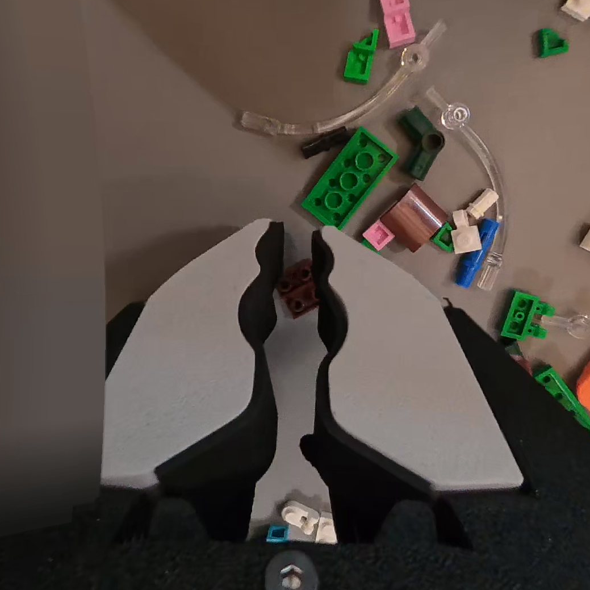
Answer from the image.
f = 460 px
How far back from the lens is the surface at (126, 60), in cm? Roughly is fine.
15

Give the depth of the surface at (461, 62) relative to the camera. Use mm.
139

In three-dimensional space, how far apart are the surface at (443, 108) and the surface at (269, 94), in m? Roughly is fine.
0.06

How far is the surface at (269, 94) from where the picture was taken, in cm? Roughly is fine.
15

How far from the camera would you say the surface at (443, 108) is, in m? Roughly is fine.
0.14

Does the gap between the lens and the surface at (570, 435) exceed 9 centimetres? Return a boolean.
False

